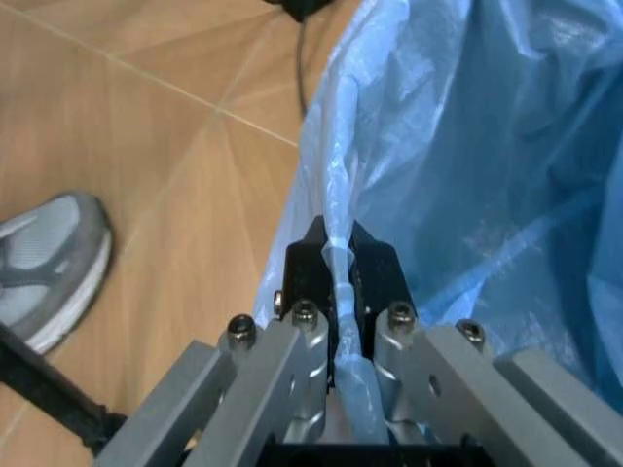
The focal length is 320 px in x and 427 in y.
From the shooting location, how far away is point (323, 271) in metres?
0.103

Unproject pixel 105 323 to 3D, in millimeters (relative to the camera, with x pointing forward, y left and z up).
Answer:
(312, 205, -66)

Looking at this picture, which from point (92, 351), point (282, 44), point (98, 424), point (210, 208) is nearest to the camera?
point (98, 424)

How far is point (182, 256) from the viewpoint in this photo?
35.4 centimetres

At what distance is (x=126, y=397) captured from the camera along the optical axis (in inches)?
11.19

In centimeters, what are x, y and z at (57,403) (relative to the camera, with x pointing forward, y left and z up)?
(21.5, 17.4, -8.7)

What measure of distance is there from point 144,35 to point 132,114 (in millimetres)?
164

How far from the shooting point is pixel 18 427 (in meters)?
0.273

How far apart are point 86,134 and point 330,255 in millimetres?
468

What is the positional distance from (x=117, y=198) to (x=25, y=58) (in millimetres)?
317

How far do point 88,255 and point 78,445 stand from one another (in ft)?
0.462

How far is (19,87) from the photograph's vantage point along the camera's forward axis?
480mm

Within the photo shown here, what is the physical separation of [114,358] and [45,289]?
9.5cm

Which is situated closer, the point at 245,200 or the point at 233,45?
the point at 245,200

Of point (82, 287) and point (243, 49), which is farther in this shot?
point (243, 49)

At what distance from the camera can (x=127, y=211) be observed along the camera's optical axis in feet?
1.250

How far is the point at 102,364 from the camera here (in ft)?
0.970

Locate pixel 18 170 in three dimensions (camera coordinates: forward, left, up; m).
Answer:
(0.399, 0.375, 0.063)

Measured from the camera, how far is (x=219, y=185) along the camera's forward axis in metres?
0.404

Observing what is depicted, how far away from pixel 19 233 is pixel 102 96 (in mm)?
203

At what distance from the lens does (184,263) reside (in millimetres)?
347

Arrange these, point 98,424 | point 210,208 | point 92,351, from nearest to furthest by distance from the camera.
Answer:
point 98,424 → point 92,351 → point 210,208

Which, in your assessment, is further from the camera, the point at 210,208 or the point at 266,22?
the point at 266,22
